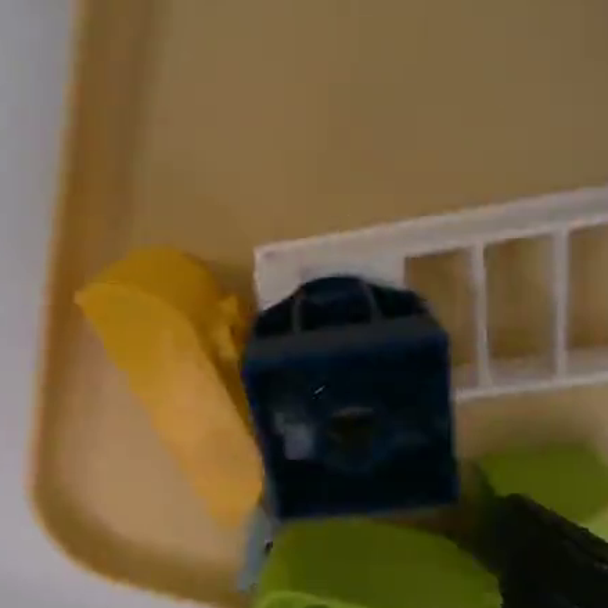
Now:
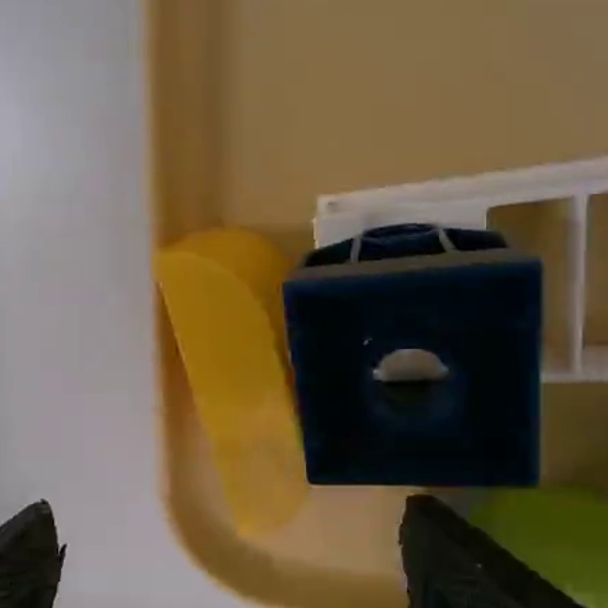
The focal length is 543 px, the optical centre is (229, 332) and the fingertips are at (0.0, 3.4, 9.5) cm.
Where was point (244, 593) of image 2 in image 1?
[95, 570]
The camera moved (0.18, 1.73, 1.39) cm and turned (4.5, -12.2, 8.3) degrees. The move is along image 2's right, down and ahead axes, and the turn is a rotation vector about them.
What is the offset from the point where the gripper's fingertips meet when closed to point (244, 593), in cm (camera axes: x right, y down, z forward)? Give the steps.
Match in image 1: (95, 570)
Lens distortion: small
Corrected for the turn = (95, 570) rotated by (-4.5, 12.2, -8.3) degrees = (249, 626)
Disparity in y = 626 - 593 = 33 px
Pixels from centre = 626 - 332 = 294 px
Depth = (focal length * move down - pixels from centre * move ahead) / disparity = (543 * 1.73 - 294 * 1.39) / 33 = (939.39 - 408.66) / 33 = 530.73 / 33 = 16.1 cm
Right of the camera = (x - centre x) * depth / focal length = (244 - 229) * 16.1 / 543 = 0.4 cm
Down from the camera = (y - centre y) * depth / focal length = (593 - 332) * 16.1 / 543 = 7.7 cm
From the fingertips = (right, down, depth) - fingertips = (0.4, 7.7, 16.1) - (0.0, 3.4, 9.5) = (0.4, 4.3, 6.6) cm
Between the fingers? no
